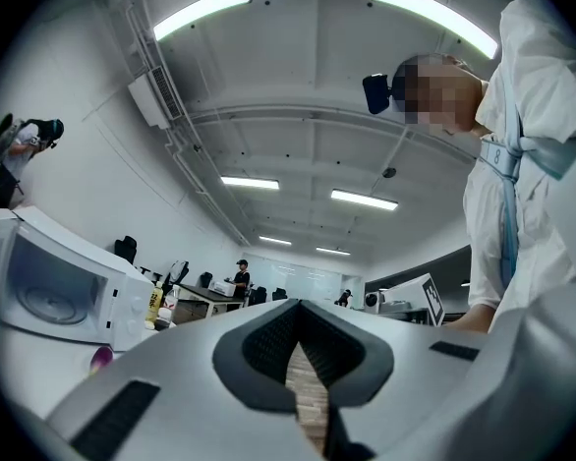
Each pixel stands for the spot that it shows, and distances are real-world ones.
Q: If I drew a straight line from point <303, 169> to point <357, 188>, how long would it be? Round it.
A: 1.3 m.
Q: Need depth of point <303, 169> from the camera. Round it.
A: 3.0 m.
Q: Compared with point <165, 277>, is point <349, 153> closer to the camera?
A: Yes.
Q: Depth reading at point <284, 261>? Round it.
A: 5.8 m.
